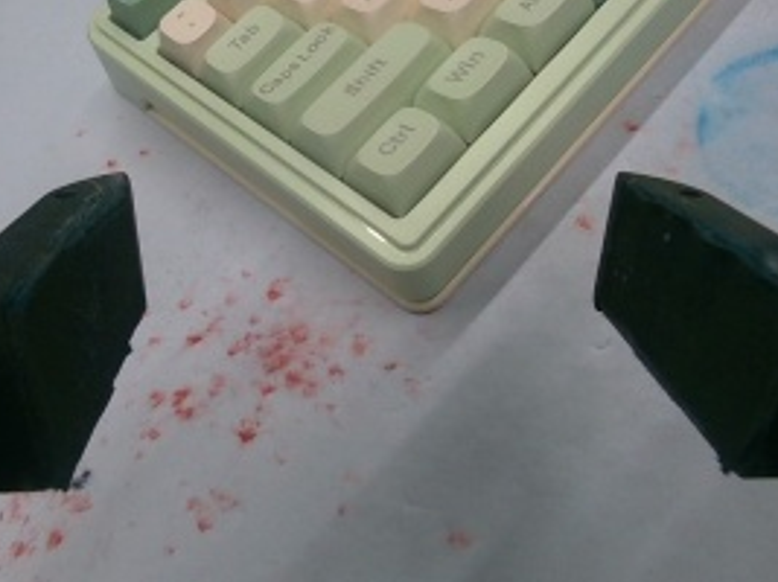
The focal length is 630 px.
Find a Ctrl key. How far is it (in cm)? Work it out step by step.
Position in the image: (409, 155)
Edge pixels: (369, 197), (438, 122)
Span in pixels = sqrt((438 - 369)^2 + (197 - 122)^2) = 102 px
True span ≈ 2.2 cm
Depth = focal length * true span / span in pixels = 630 * 2.2 / 102 = 13.6 cm
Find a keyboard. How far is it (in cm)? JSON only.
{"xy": [386, 53], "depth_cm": 14.9}
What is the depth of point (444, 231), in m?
0.133
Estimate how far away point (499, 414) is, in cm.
13.1
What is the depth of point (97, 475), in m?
0.153
